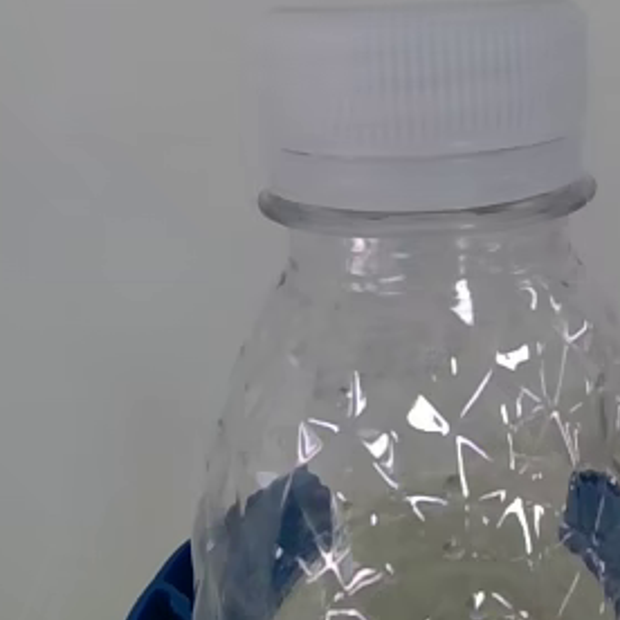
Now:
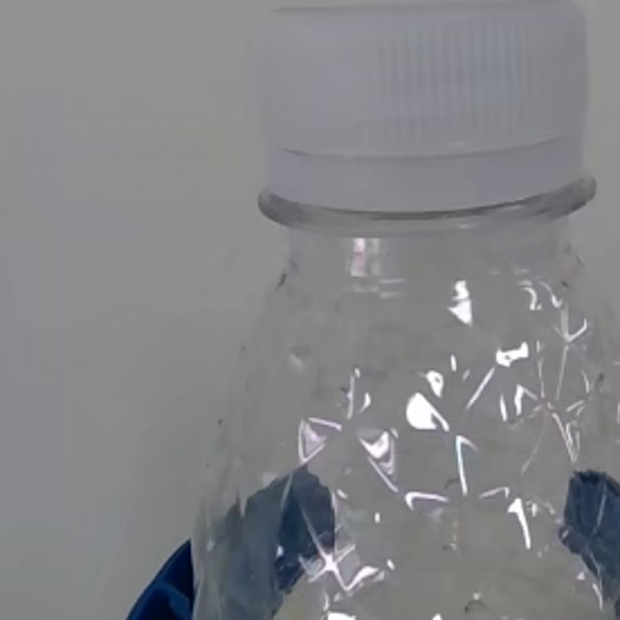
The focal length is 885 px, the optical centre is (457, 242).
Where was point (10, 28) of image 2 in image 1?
[280, 4]
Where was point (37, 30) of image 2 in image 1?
[295, 5]
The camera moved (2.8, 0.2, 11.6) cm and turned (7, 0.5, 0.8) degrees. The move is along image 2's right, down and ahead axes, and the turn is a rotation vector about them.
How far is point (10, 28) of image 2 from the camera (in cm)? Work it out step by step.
Same point in image 1: (280, 4)
Lens distortion: small
With the camera's turn undone = (280, 4) rotated by (-7, -0.5, -0.8) degrees = (274, 119)
Disparity in x = 274 - 10 = 264 px
Pixels from centre = 274 - 457 = -183 px
Depth = (focal length · move right - pixels from centre · move ahead) / disparity = (885 · 2.8 - (-183) · 11.6) / 264 = (2478 - (-2122.8)) / 264 = 4600.8 / 264 = 17.4 cm
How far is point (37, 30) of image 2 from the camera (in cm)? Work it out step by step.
Same point in image 1: (295, 5)
Lens distortion: small
With the camera's turn undone = (295, 5) rotated by (-7, -0.5, -0.8) degrees = (289, 120)
Disparity in x = 289 - 37 = 252 px
Pixels from centre = 289 - 457 = -168 px
Depth = (focal length · move right - pixels from centre · move ahead) / disparity = (885 · 2.8 - (-168) · 11.6) / 252 = (2478 - (-1948.8)) / 252 = 4426.8 / 252 = 17.6 cm
